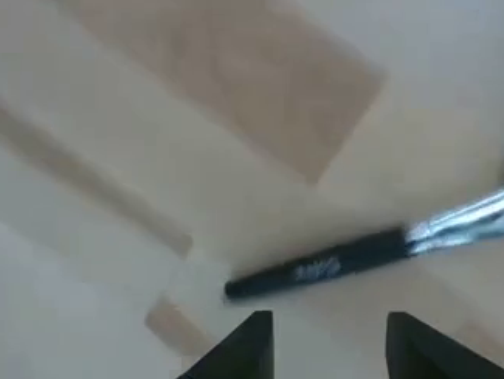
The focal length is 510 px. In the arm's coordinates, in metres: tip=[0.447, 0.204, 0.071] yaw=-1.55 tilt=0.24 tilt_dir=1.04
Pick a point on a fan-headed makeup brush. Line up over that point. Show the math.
Fan-headed makeup brush: pixel (405, 249)
Going straight down, the gripper lands at: (353, 253)
Gap right in the image: about 0.017 m
Gap up in the image: about 0.002 m
Image right, in the arm's axes = (cos(yaw), sin(yaw)) = (cos(-1.55), sin(-1.55)) = (0.021, -1.000)
Image up, in the arm's axes = (-sin(yaw), cos(yaw)) = (1.000, 0.021)
Move = gap right * image right + gap up * image up = 0.017 * (0.021, -1.000) + 0.002 * (1.000, 0.021) = (0.002, -0.017) m
Goal = tip + move = (0.447, 0.204) + (0.002, -0.017) = (0.449, 0.187) m
Distance to move = sqrt(0.002^2 + (-0.017)^2) = 0.017 m
Lined up to begin with (within 0.02 m)? 0.017 < 0.02, so yes
